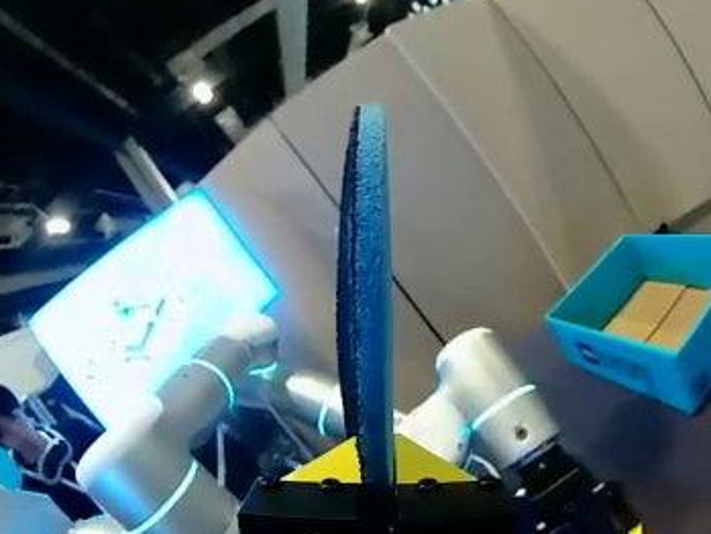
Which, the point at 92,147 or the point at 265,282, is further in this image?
the point at 92,147

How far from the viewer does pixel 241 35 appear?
4.800 meters

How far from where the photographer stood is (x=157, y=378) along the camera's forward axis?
66.91 inches

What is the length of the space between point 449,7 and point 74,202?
5125 millimetres

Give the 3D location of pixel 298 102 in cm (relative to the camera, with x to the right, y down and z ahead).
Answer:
(-28.1, -79.0, 195.4)

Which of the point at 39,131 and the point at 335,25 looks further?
the point at 335,25

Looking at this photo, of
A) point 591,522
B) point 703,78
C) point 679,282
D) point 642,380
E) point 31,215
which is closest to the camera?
point 591,522

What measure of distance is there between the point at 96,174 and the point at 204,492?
18.610 ft

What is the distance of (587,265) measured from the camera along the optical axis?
205.0 cm

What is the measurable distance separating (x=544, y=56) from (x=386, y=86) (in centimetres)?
99.1

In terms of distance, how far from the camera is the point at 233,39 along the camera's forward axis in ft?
15.665

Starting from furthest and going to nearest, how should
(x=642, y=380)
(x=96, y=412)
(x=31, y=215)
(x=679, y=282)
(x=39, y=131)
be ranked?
(x=31, y=215) → (x=39, y=131) → (x=96, y=412) → (x=679, y=282) → (x=642, y=380)

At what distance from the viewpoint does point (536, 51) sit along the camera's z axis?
2047 mm

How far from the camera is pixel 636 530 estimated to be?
1.211 feet

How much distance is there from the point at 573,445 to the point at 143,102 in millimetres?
5700

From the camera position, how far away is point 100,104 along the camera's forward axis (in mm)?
4273

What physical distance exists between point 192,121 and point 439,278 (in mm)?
4701

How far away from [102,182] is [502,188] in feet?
16.602

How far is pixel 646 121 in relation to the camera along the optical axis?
1.958m

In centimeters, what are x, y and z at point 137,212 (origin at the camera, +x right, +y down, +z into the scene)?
(-298.0, -74.7, 529.9)

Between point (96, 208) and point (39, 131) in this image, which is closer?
point (39, 131)

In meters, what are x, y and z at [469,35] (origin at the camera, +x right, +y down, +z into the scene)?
(0.571, -1.203, 1.936)

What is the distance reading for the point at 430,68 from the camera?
6.017 feet
